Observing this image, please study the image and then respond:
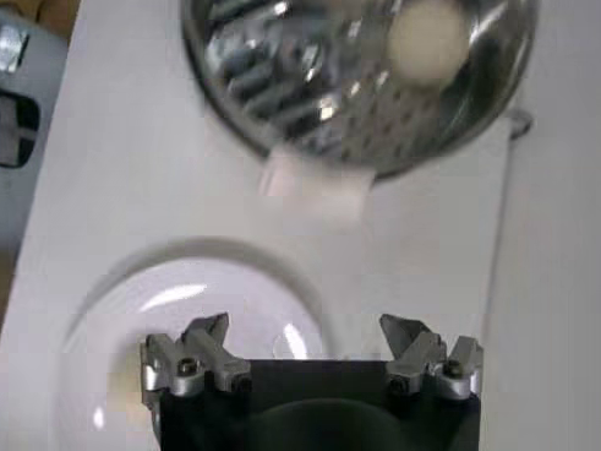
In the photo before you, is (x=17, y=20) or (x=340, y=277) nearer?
(x=340, y=277)

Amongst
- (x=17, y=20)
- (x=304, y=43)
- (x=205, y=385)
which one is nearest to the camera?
(x=205, y=385)

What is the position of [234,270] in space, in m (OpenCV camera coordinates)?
(-0.078, 0.052, 0.466)

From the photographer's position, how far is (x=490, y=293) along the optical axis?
56.2 centimetres

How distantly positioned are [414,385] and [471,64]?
322 millimetres

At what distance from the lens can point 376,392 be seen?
14.6 centimetres

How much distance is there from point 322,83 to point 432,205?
0.258 meters

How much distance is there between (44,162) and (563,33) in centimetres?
67.0

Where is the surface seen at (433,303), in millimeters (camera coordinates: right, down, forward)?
(179, 105, 544)

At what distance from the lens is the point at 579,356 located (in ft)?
1.408

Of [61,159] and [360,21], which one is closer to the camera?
[360,21]

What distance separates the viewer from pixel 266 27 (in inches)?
14.41

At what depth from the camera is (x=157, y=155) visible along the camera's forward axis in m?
0.481

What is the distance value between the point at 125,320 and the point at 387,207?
1.158 ft

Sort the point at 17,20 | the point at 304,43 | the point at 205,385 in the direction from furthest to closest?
the point at 17,20
the point at 304,43
the point at 205,385

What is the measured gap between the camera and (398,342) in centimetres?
19.6

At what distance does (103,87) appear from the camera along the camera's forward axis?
1.550 feet

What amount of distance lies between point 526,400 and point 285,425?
0.478 m

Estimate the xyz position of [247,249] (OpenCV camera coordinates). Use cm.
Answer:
(-6.6, 3.0, 49.7)

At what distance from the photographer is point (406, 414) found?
13.6 centimetres

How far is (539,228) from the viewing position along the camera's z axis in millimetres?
514

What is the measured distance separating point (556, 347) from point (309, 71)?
16.04 inches

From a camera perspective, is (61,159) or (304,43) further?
(61,159)
